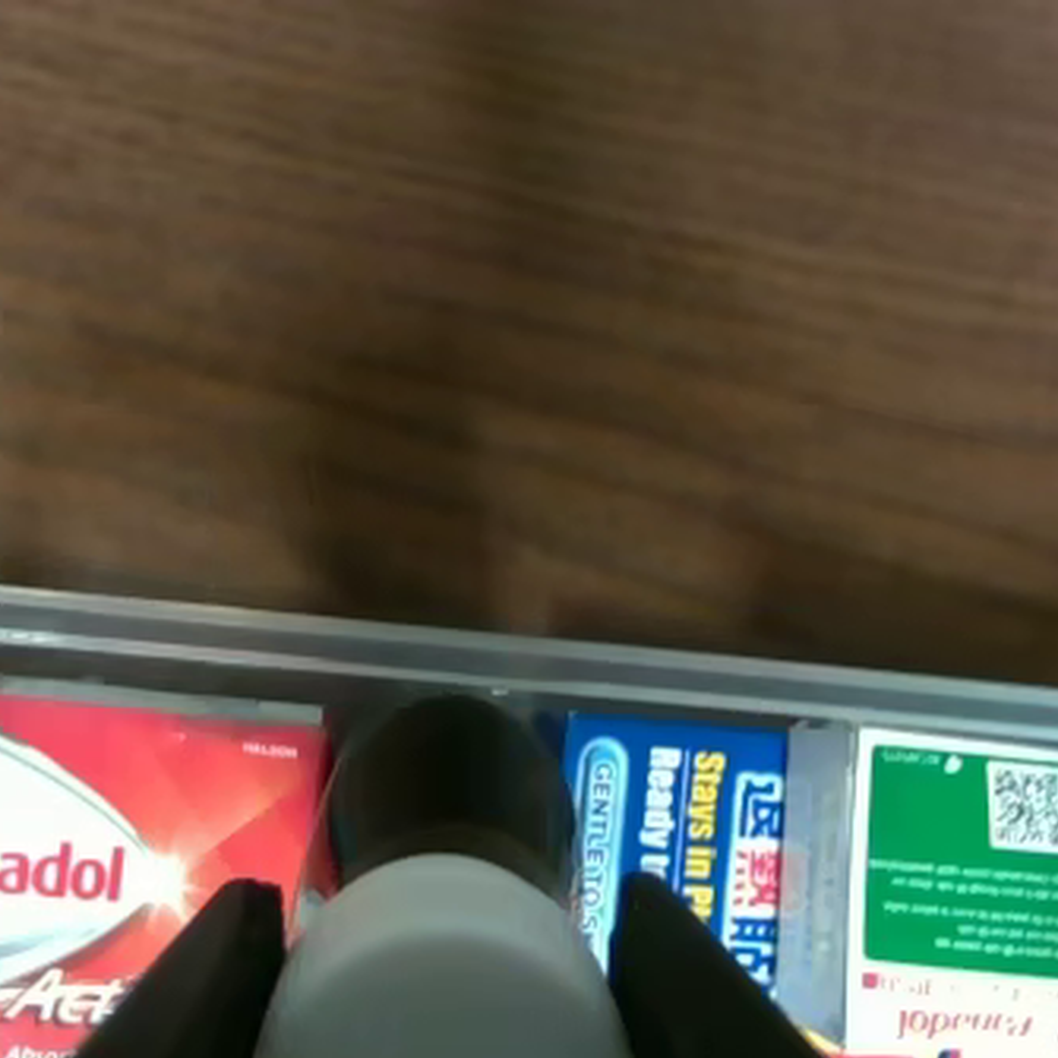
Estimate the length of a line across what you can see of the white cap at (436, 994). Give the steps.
Actual size ~ 2.4 cm
Opposite edges: (276, 994), (607, 994)
Size in pixels = 607 - 276 = 331 px
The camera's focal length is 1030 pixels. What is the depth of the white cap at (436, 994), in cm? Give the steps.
Depth = focal length * actual size / size in pixels = 1030 * 2.4 / 331 = 7.5 cm
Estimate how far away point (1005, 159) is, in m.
0.23
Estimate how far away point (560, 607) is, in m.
0.21
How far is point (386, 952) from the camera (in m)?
0.07
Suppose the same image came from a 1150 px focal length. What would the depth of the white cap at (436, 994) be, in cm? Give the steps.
Depth = focal length * actual size / size in pixels = 1150 * 2.4 / 331 = 8.3 cm
